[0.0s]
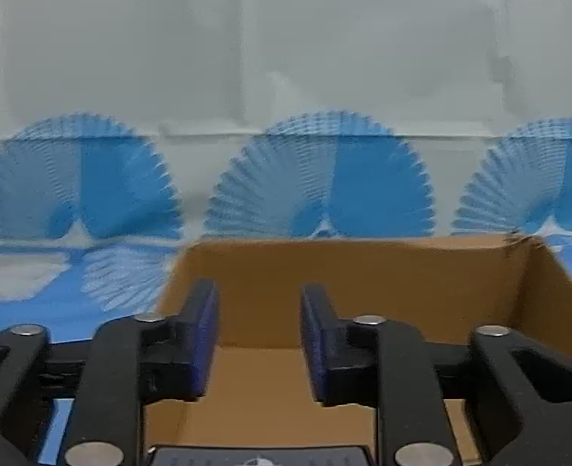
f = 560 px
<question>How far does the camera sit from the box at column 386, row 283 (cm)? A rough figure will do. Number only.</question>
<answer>44</answer>
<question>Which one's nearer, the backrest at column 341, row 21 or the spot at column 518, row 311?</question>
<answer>spot at column 518, row 311</answer>
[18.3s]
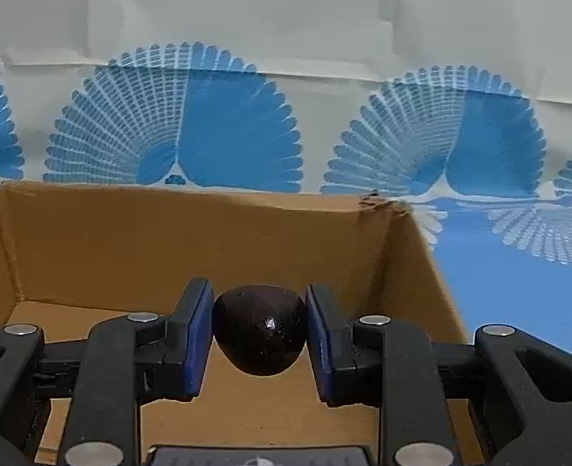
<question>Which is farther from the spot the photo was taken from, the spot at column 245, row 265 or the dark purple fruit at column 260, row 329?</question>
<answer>spot at column 245, row 265</answer>
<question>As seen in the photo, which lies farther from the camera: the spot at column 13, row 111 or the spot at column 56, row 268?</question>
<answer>spot at column 13, row 111</answer>
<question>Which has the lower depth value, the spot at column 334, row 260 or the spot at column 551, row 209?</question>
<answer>spot at column 334, row 260</answer>
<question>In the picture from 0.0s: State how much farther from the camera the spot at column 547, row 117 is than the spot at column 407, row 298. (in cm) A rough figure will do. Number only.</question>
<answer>20</answer>
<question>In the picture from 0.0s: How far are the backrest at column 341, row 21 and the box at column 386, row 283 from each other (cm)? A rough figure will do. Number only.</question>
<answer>33</answer>
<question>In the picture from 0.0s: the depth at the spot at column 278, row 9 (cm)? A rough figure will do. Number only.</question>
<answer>61</answer>
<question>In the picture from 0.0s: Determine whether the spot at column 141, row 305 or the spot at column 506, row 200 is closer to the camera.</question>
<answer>spot at column 141, row 305</answer>
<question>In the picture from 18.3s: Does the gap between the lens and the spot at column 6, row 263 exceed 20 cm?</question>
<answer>Yes.</answer>
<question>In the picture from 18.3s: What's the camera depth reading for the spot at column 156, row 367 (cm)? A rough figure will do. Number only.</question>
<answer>9</answer>
